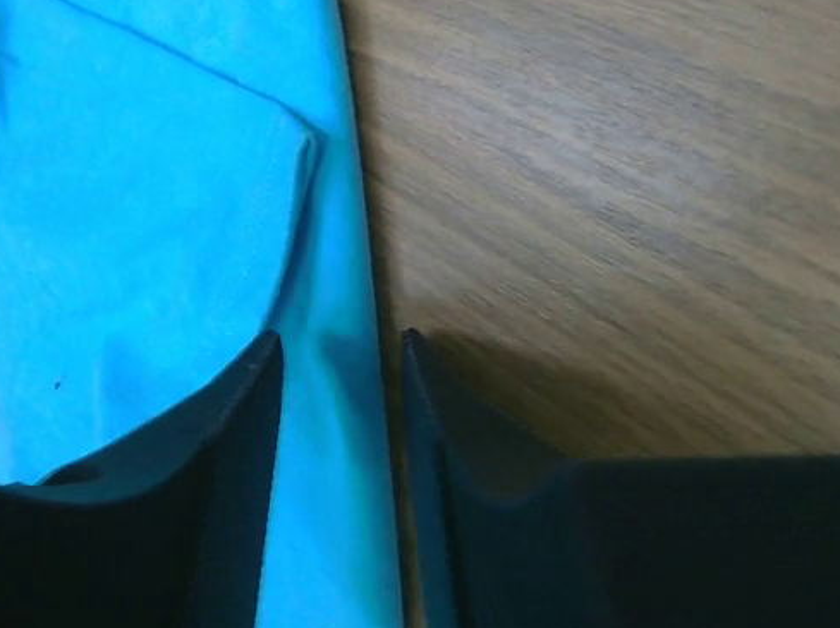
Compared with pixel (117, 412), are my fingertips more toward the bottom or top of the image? top
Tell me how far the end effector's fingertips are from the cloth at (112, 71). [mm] 108 mm
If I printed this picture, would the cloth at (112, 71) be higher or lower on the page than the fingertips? higher
